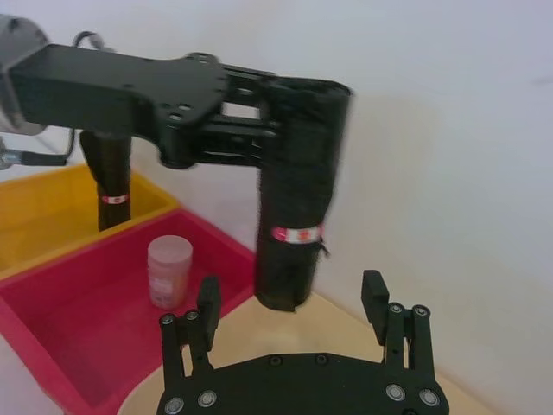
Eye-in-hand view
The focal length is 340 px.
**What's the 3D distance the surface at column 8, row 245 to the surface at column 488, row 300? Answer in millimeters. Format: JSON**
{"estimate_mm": 558}

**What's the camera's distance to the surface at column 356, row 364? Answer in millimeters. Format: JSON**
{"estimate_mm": 109}

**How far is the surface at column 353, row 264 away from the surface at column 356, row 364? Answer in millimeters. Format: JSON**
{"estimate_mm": 262}

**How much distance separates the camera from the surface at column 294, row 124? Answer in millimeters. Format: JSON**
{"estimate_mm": 160}

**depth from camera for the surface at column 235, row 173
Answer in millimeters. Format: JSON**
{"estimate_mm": 427}

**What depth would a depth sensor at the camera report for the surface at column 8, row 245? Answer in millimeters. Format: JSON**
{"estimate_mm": 442}

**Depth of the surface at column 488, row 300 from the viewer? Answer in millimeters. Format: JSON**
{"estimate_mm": 288}

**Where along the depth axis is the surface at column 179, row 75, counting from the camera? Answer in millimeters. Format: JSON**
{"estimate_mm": 173}

